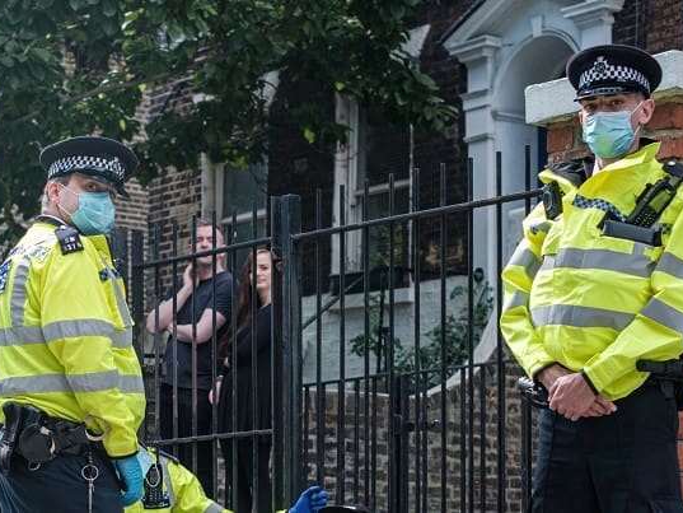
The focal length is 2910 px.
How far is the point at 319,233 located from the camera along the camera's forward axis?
12.3 m

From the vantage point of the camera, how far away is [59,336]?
10.6m

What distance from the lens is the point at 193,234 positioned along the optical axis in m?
13.4

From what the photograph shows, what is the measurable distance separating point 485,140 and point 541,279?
1595 centimetres

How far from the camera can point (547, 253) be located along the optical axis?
30.8ft

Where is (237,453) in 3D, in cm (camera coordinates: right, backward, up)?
(-47, -1326, -90)

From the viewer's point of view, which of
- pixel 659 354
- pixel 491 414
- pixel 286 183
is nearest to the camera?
pixel 659 354

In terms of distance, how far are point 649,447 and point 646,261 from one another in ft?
1.91

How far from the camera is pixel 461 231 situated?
24846 mm

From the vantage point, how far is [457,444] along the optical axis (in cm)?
1931

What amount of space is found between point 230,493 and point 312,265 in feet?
43.3

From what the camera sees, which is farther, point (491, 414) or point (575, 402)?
point (491, 414)

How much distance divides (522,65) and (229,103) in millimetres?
2597

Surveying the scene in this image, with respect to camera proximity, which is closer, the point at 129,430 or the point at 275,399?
the point at 129,430

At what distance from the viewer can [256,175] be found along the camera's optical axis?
3022cm

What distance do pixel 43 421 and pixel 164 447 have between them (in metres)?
3.38

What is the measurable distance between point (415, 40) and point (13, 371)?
53.8 ft

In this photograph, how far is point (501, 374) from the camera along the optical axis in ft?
35.6

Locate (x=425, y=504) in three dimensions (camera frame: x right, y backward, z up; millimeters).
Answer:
(329, -11413, -972)

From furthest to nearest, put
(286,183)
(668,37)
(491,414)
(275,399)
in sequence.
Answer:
(286,183) → (668,37) → (491,414) → (275,399)

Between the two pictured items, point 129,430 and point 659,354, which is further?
point 129,430

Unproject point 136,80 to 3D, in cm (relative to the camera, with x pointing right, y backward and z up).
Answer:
(-172, -2453, 148)

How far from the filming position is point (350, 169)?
2795 centimetres
